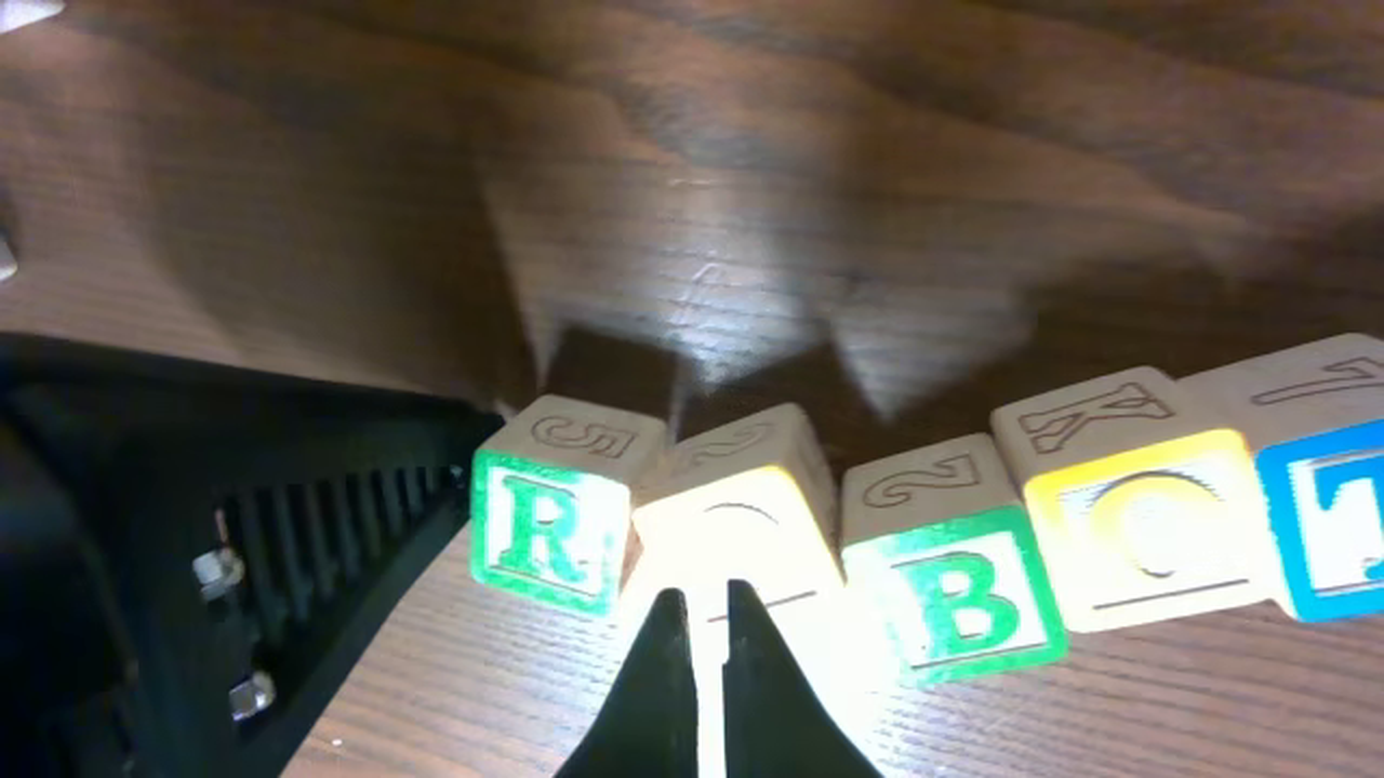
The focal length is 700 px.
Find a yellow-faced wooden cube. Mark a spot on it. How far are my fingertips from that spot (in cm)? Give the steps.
Where the fingertips would meet: at (683, 643), depth ~ 9.5 cm
Yellow-faced wooden cube: at (1132, 465), depth ~ 10.3 cm
Forward = object depth - fingertip depth = 10.3 - 9.5 = 0.8 cm
Right of the fingertips ~ 6.6 cm
Down from the fingertips ~ -2.3 cm
Distance = sqrt(forward**2 + right**2 + down**2) = sqrt(0.8**2 + 6.6**2 + (-2.3)**2) = 7.0 cm
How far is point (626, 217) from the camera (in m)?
0.139
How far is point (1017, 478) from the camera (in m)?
0.113
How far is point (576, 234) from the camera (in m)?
0.142
